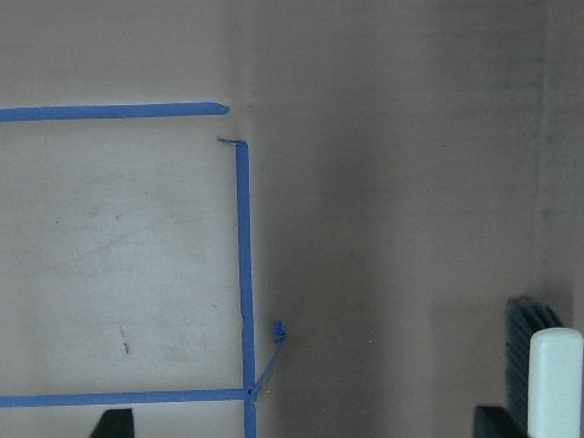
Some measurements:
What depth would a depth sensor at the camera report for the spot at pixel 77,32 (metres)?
0.422 meters, roughly.
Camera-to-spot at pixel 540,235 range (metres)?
Maybe 0.465 meters.
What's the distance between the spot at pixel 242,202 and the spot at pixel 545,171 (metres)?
About 0.245 meters, straight-line.
